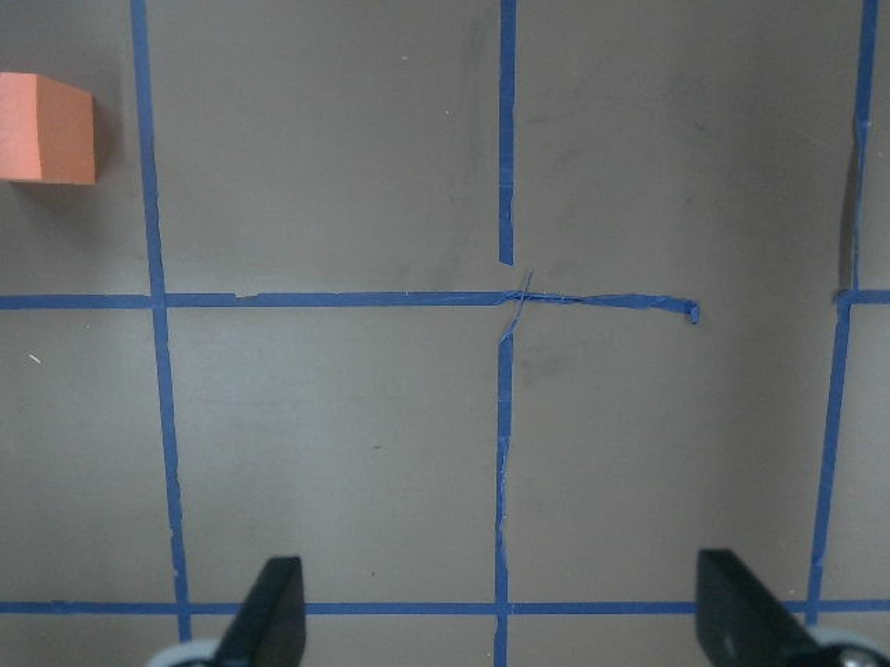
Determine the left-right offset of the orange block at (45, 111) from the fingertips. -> 25.5 cm left, roughly.
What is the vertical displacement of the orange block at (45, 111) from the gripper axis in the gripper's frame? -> 16.7 cm up.
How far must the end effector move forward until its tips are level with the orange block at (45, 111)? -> Still 24.0 cm.
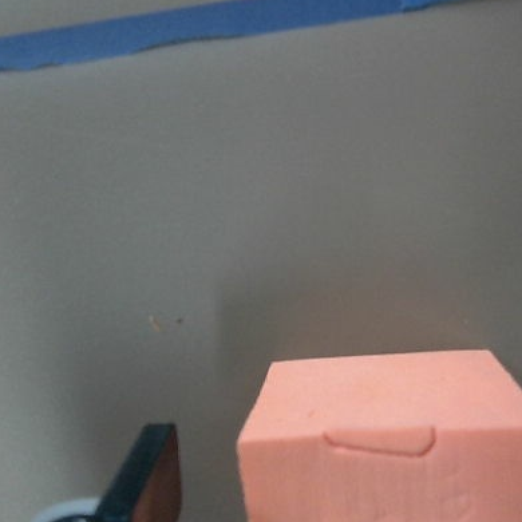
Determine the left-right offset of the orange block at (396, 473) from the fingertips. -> 0.4 cm right, roughly.
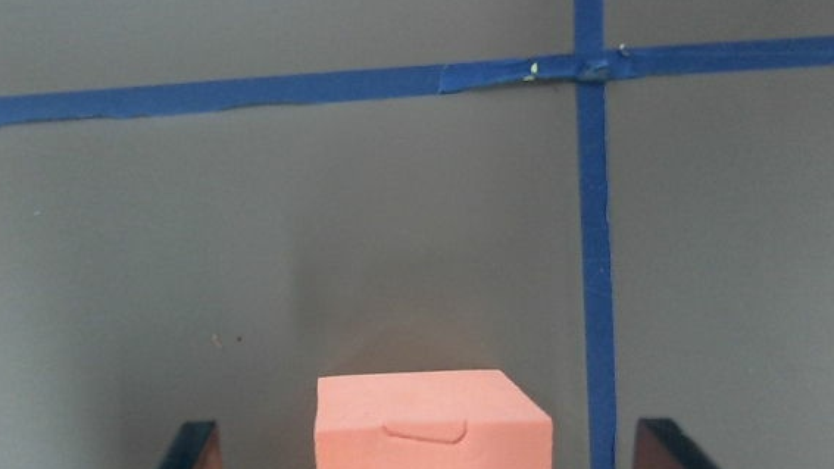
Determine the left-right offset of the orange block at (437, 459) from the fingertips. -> 0.3 cm right, roughly.
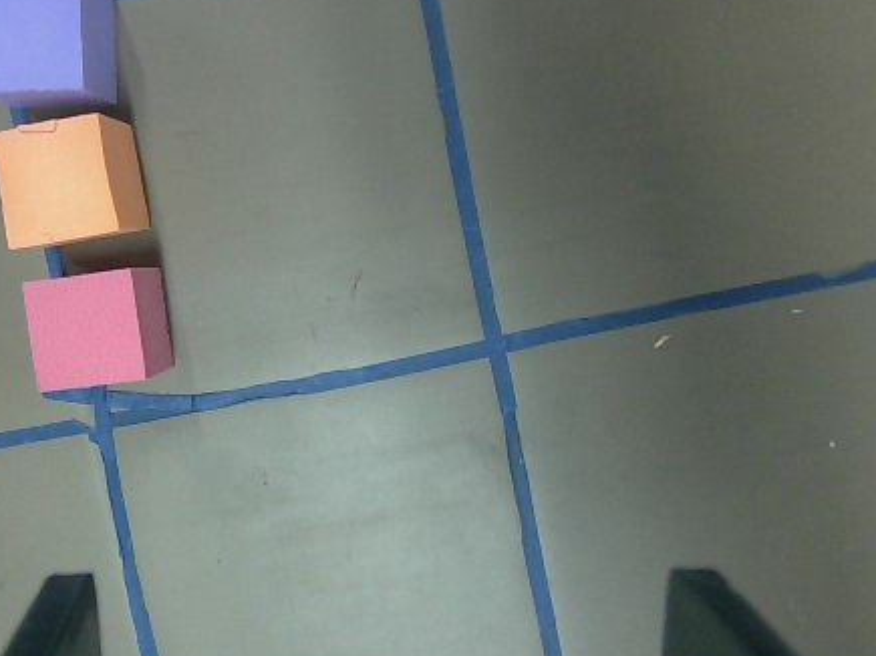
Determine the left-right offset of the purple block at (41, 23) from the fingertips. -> 15.4 cm left, roughly.
